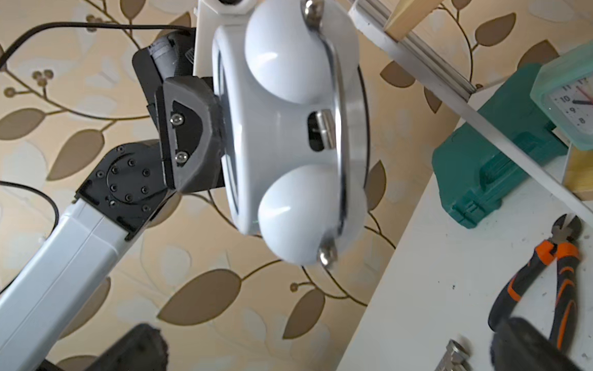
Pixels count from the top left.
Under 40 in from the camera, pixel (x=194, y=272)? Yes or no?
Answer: yes
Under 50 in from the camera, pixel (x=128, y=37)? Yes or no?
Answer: yes
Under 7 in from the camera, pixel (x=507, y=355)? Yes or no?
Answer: yes
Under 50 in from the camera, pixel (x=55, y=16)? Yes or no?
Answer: yes
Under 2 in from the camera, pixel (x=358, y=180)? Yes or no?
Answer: no
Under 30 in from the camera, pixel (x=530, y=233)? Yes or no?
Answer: yes
